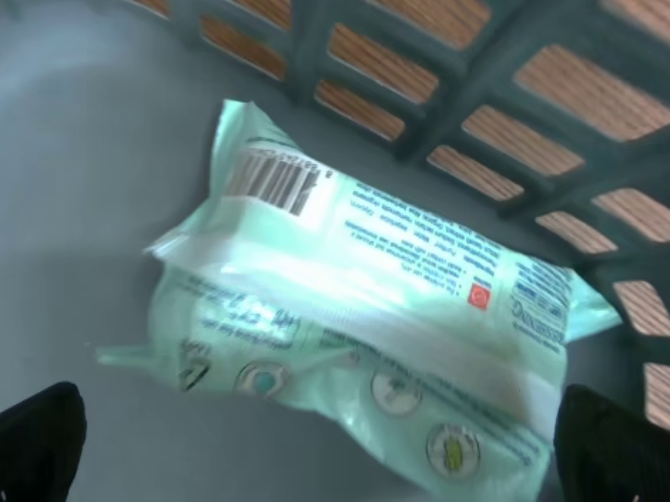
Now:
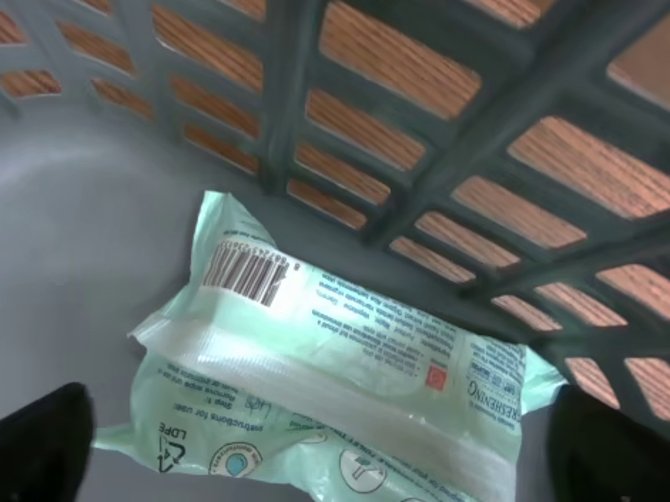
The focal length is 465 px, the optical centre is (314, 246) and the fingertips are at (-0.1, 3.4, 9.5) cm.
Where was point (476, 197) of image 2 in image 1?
[537, 84]
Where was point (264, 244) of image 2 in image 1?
[292, 150]
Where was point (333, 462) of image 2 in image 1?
[365, 385]
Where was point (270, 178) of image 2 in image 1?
[296, 85]
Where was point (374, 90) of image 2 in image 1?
out of view
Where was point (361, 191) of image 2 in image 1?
[403, 88]
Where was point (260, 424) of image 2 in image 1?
[288, 342]
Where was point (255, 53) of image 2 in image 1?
out of view
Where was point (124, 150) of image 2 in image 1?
[137, 53]
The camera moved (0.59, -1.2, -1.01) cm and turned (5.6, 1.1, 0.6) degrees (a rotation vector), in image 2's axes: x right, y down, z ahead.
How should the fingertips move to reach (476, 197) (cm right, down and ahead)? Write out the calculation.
Match in image 1: (537, 84)
Lens distortion: small
Without the rotation = (537, 84) rotated by (-5.6, -1.1, -0.6) degrees = (519, 132)
Disparity in y = 132 - 197 = -65 px
Pixels from centre = 132 - 246 = -114 px
Depth = (focal length · move down - pixels from centre · move ahead) / disparity = (465 · (-1.2) - (-114) · (-1.01)) / (-65) = (-558 - 115.14) / (-65) = -673.14 / (-65) = 10.4 cm
Right of the camera = (x - centre x) · depth / focal length = (476 - 314) · 10.4 / 465 = 3.6 cm
Down from the camera = (y - centre y) · depth / focal length = (197 - 246) · 10.4 / 465 = -1.1 cm
Offset = (right, down, depth) - fingertips = (3.6, -1.1, 10.4) - (-0.1, 3.4, 9.5) = (3.7, -4.5, 0.9) cm
Would the fingertips close on that exact spot? no
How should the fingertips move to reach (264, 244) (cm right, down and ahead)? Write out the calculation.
Match in image 1: (292, 150)
Lens distortion: small
Without the rotation = (292, 150) rotated by (-5.6, -1.1, -0.6) degrees = (283, 197)
Disparity in y = 197 - 244 = -47 px
Pixels from centre = 197 - 246 = -49 px
Depth = (focal length · move down - pixels from centre · move ahead) / disparity = (465 · (-1.2) - (-49) · (-1.01)) / (-47) = (-558 - 49.49) / (-47) = -607.49 / (-47) = 12.9 cm
Right of the camera = (x - centre x) · depth / focal length = (264 - 314) · 12.9 / 465 = -1.4 cm
Down from the camera = (y - centre y) · depth / focal length = (244 - 246) · 12.9 / 465 = -0.1 cm
Offset = (right, down, depth) - fingertips = (-1.4, -0.1, 12.9) - (-0.1, 3.4, 9.5) = (-1.3, -3.5, 3.4) cm
Would the fingertips close on that exact spot? no
